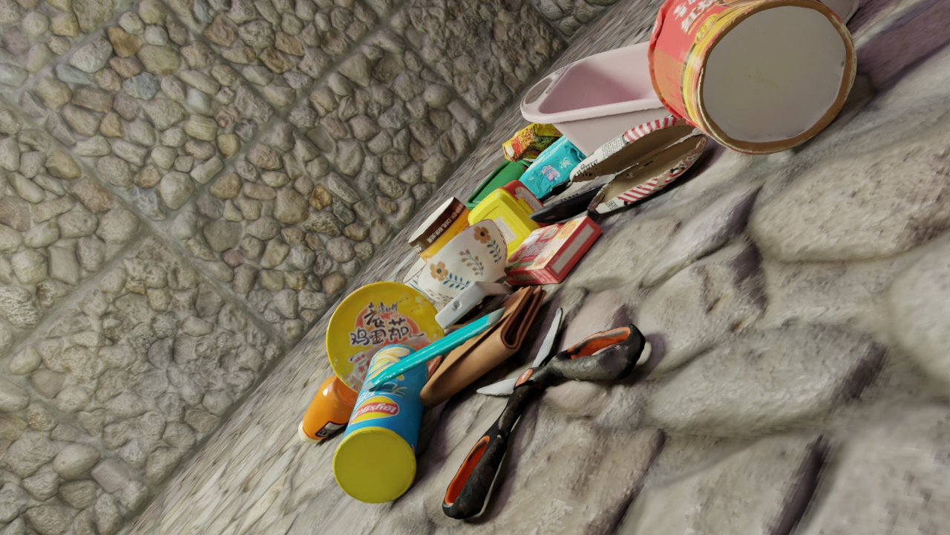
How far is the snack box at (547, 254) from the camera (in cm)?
76.4
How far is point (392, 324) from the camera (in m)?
0.79
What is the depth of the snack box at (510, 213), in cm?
88.9
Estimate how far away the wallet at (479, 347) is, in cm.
66.8
